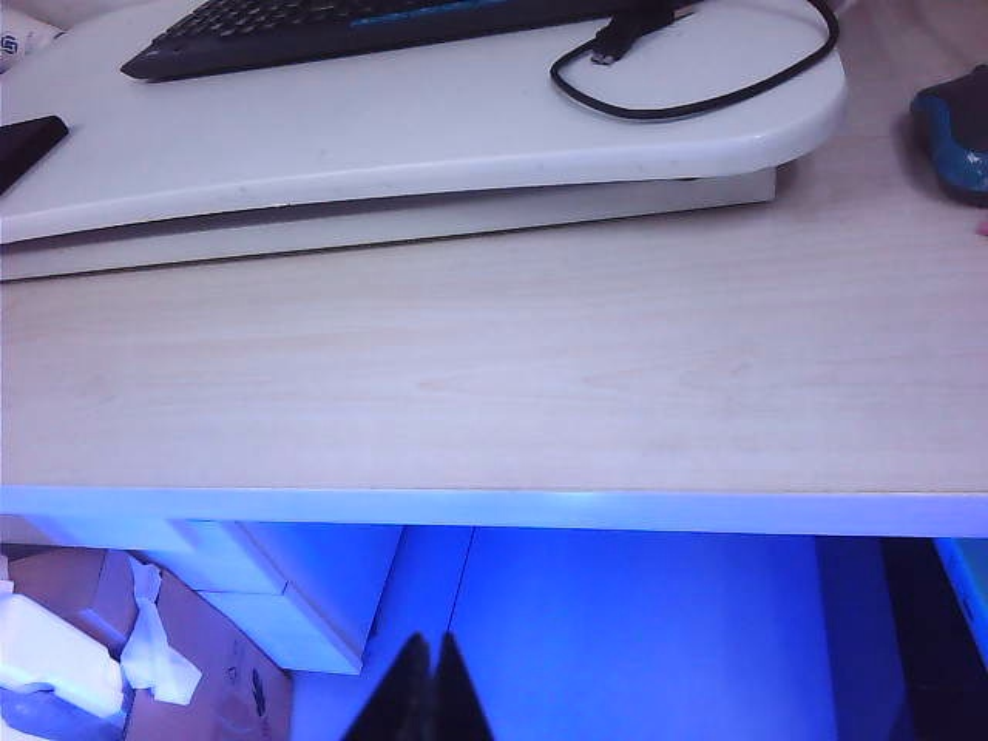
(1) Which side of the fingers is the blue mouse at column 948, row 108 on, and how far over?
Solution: 20.4 centimeters right
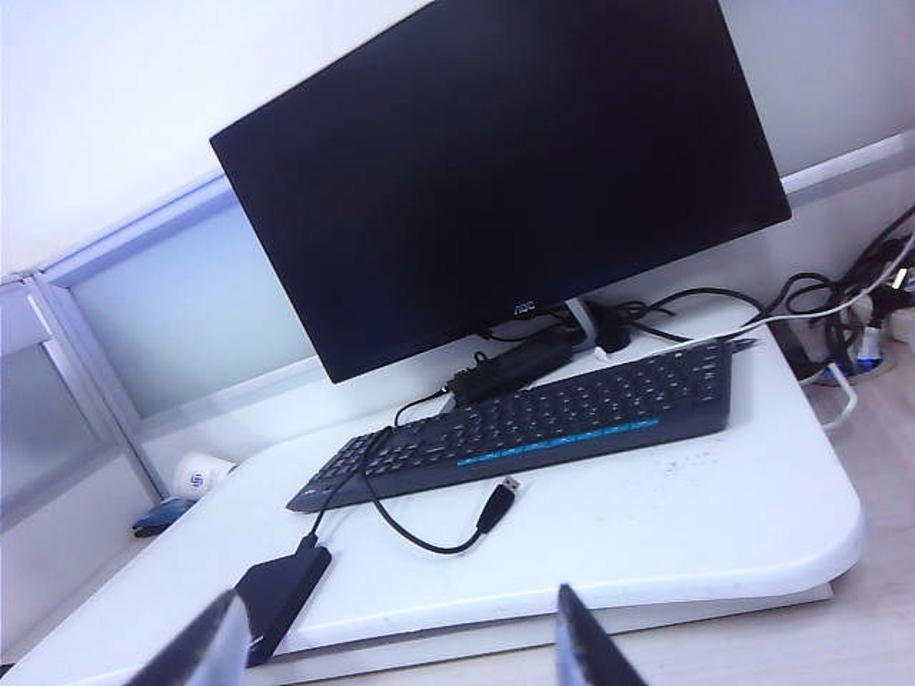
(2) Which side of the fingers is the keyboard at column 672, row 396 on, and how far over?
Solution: 16.3 centimeters right
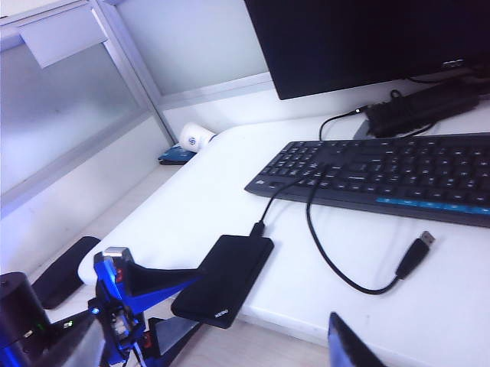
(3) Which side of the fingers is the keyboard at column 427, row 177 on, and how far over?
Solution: 20.0 centimeters right
